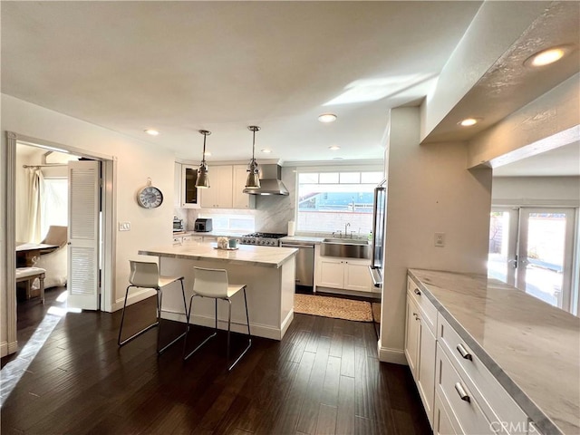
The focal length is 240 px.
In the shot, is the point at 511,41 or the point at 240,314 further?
the point at 240,314

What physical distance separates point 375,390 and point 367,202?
3294 millimetres

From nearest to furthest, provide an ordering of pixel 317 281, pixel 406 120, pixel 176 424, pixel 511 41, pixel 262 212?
pixel 511 41
pixel 176 424
pixel 406 120
pixel 317 281
pixel 262 212

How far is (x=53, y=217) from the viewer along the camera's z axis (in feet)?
15.7

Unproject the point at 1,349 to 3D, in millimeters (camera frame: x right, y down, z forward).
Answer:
(-2647, 1209, 2197)

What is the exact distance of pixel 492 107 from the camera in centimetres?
140

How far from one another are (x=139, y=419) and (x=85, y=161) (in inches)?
124

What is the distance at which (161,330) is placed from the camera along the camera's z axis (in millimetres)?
2793

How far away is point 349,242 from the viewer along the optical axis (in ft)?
13.6

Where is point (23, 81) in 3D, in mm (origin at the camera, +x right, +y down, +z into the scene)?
(-2137, -1092, 1918)

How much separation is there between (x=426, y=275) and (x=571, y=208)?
3.55 m

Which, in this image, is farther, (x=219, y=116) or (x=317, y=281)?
(x=317, y=281)

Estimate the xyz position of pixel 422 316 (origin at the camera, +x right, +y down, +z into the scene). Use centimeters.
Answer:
(98, 73, 177)

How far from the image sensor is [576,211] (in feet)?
11.8

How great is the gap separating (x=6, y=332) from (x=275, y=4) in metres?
3.52

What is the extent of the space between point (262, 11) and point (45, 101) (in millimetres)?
2489

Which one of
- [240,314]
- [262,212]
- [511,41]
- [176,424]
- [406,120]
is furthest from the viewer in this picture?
[262,212]

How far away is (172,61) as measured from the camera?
159 centimetres

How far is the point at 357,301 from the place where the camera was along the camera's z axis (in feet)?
12.6

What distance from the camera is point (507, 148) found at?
4.98 feet

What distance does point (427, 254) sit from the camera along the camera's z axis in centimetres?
220

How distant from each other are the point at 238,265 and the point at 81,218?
7.77ft

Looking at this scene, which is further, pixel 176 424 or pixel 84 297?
pixel 84 297
